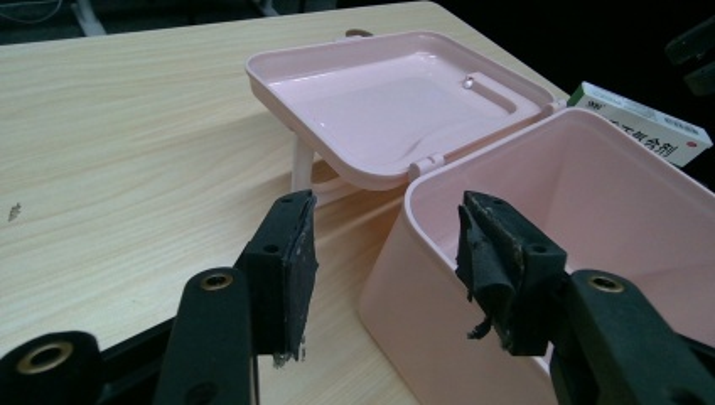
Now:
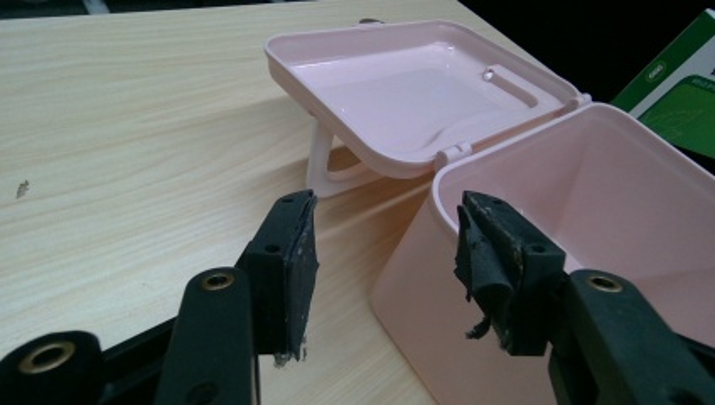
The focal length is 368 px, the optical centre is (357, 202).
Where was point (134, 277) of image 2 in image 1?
[124, 295]
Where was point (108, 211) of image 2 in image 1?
[99, 231]
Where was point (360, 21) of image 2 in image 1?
[346, 32]
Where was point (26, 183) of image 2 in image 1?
[17, 206]
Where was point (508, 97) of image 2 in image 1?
[488, 103]
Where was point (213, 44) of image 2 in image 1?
[201, 62]
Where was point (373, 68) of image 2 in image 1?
[354, 81]
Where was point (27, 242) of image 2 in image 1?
[19, 264]
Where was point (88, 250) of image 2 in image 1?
[79, 270]
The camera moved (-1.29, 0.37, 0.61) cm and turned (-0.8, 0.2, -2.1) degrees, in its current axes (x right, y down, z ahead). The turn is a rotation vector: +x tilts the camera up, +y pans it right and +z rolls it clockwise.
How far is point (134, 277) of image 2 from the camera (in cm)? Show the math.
Match in image 1: (124, 295)
Lens distortion: small
With the camera's turn undone = (124, 295) rotated by (0.8, -0.2, 2.1) degrees = (120, 281)
Shift in x = 120 − 134 = -14 px
Pixels from centre = 120 − 357 = -237 px
Depth = (focal length × move right − pixels from centre × move ahead) ÷ shift = (368 × (-1.29) − (-237) × 0.61) ÷ (-14) = (-474.72 − (-144.57)) ÷ (-14) = -330.15 ÷ (-14) = 23.6 cm
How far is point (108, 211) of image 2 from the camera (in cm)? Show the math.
Match in image 1: (99, 231)
Lens distortion: small
With the camera's turn undone = (99, 231) rotated by (0.8, -0.2, 2.1) degrees = (96, 216)
Shift in x = 96 − 108 = -12 px
Pixels from centre = 96 − 357 = -261 px
Depth = (focal length × move right − pixels from centre × move ahead) ÷ shift = (368 × (-1.29) − (-261) × 0.61) ÷ (-12) = (-474.72 − (-159.21)) ÷ (-12) = -315.51 ÷ (-12) = 26.3 cm
